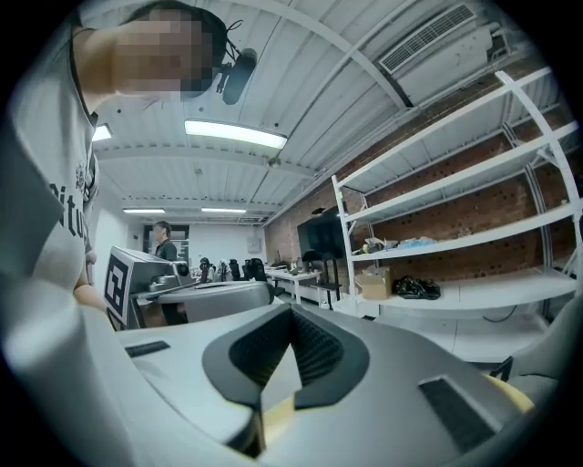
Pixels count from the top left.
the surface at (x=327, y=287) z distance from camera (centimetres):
190.5
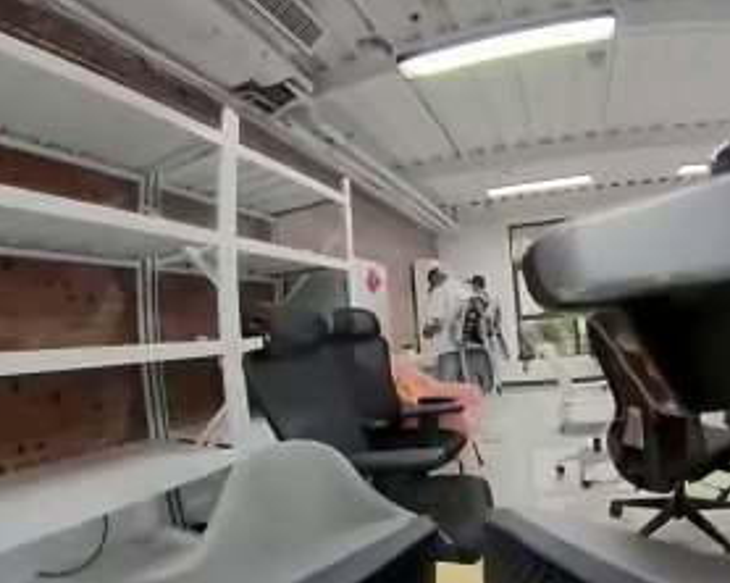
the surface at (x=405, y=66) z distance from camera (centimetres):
217.6
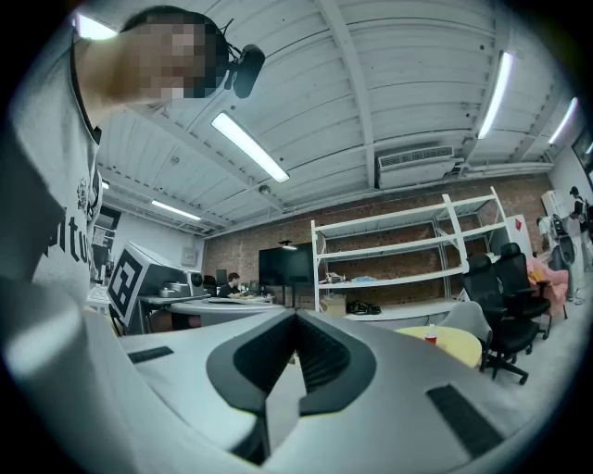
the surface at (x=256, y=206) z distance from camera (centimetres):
343.3
